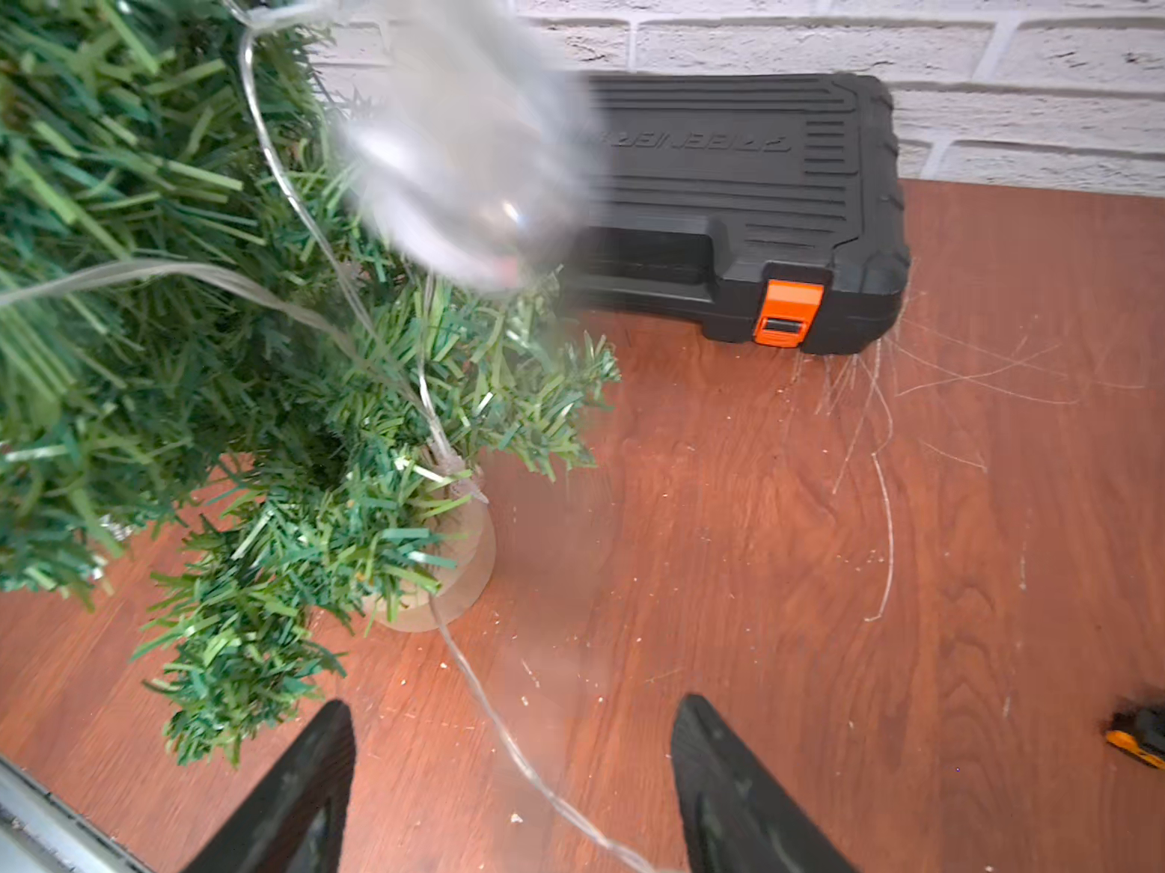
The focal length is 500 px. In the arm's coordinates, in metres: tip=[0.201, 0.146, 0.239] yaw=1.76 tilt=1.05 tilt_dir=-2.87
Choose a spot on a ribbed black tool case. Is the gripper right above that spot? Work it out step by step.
Ribbed black tool case: at (747, 235)
Where the gripper would land: (577, 775)
Gap right in the picture ~ 0.148 m
Gap up in the picture ~ 0.315 m
Picture right, in the arm's axes = (cos(yaw), sin(yaw)) = (cos(1.76), sin(1.76)) = (-0.188, 0.982)
Picture up, in the arm's axes = (-sin(yaw), cos(yaw)) = (-0.982, -0.188)
Move = gap right * picture right + gap up * picture up = 0.148 * (-0.188, 0.982) + 0.315 * (-0.982, -0.188) = (-0.337, 0.086) m
Goal = tip + move = (0.201, 0.146) + (-0.337, 0.086) = (-0.136, 0.232) m
Distance to move = sqrt((-0.337)**2 + 0.086**2) = 0.348 m
Lined up (within 0.02 m)? 0.348 >= 0.02, so no
